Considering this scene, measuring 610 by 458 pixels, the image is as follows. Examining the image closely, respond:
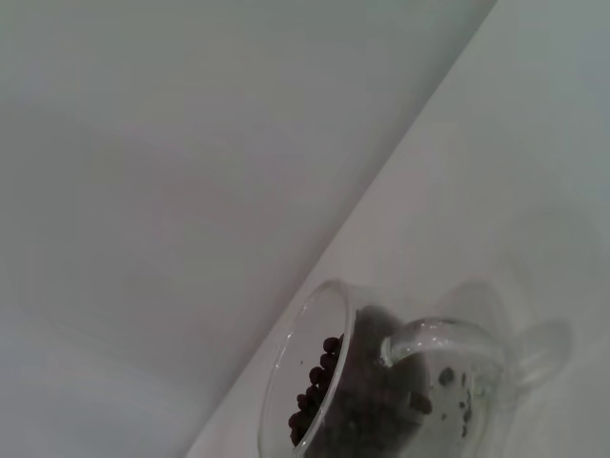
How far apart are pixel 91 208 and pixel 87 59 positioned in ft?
0.475

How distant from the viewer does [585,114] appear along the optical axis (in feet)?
0.923

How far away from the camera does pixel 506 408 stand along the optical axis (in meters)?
0.239

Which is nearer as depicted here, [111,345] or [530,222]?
[530,222]

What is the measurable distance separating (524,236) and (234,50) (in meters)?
0.294

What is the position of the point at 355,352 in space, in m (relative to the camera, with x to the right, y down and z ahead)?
(0.018, 0.048, 0.228)

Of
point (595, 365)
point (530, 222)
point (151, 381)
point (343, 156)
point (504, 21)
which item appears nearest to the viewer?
point (595, 365)

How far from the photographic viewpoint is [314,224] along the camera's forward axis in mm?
573

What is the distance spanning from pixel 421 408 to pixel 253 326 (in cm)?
42.4

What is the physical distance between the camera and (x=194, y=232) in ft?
1.880

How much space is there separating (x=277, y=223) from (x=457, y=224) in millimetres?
251

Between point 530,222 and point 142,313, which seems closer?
point 530,222

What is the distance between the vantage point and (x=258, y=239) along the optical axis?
580 mm

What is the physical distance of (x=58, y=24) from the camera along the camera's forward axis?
0.458 meters

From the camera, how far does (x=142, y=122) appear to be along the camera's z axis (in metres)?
0.506

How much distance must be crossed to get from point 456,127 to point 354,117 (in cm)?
12.0

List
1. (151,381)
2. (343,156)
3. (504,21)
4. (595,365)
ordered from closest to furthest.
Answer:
(595,365) < (504,21) < (343,156) < (151,381)

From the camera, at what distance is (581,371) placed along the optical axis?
0.710ft

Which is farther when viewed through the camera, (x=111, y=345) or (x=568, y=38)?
(x=111, y=345)

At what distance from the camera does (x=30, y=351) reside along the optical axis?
2.149ft

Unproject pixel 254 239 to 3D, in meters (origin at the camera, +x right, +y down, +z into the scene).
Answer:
(-0.058, 0.010, 0.581)

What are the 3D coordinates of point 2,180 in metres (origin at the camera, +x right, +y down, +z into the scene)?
(-0.282, -0.045, 0.532)

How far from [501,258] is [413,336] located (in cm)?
10.2
